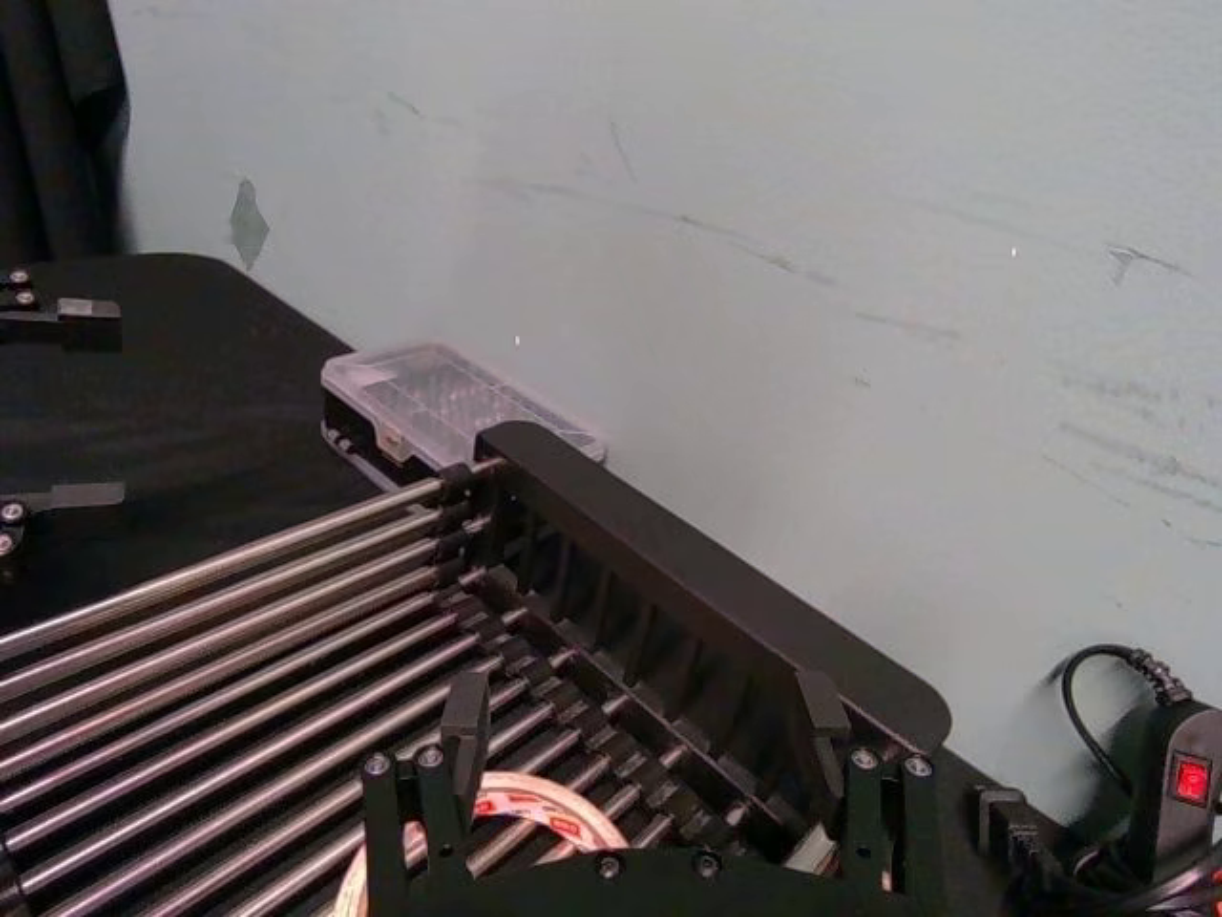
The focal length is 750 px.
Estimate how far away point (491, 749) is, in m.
0.284
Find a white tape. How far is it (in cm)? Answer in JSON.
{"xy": [554, 812], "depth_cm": 25.5}
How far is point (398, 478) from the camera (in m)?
0.416
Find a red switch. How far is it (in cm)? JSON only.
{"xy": [1182, 784], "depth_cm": 24.5}
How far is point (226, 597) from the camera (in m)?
0.263
